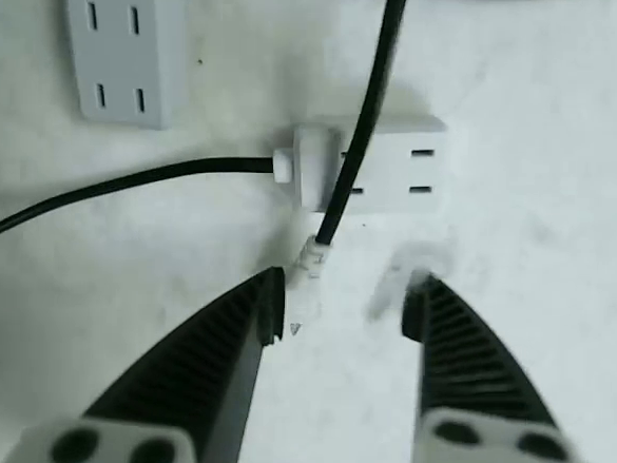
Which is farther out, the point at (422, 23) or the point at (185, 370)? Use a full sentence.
Of the point at (422, 23) and the point at (185, 370), the one farther from the camera is the point at (422, 23).
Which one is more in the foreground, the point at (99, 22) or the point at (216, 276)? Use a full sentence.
Out of the point at (99, 22) and the point at (216, 276), closest to the camera is the point at (99, 22).
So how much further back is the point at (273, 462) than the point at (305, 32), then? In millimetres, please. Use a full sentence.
The front-to-back separation from the point at (305, 32) back to the point at (273, 462) is 69 mm.
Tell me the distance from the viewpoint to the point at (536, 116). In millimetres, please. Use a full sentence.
The range from the camera to the point at (536, 116) is 159 mm.
